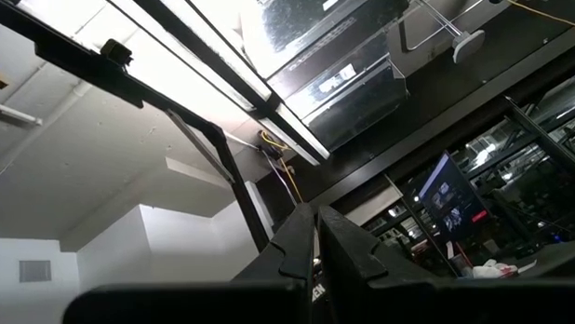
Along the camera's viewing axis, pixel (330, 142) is 3538 mm out.
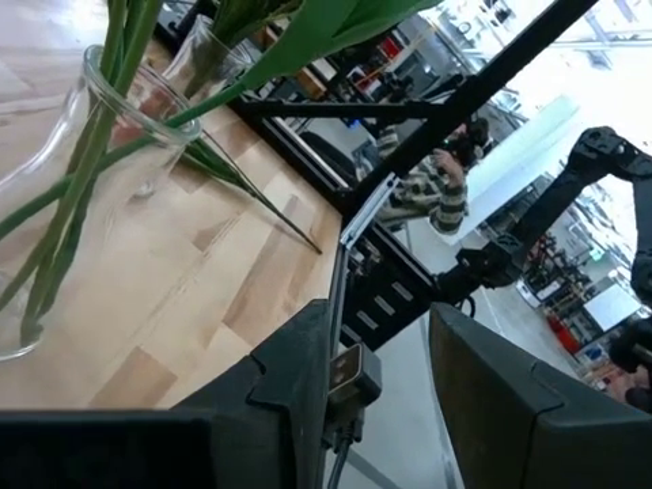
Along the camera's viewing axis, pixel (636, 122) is 4300 mm out.
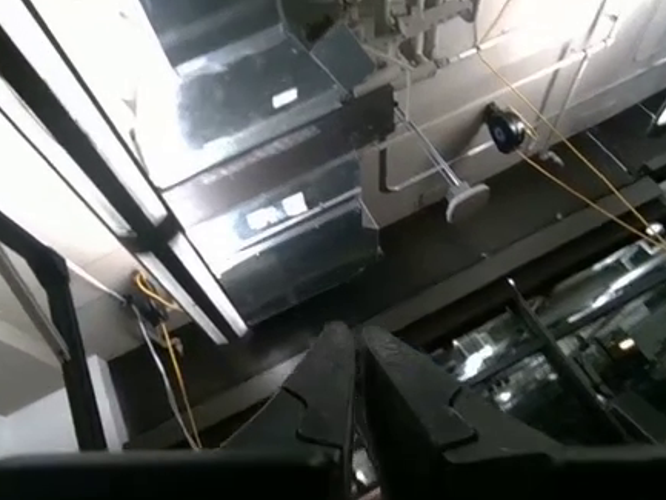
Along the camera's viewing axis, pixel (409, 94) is 3099 mm out.
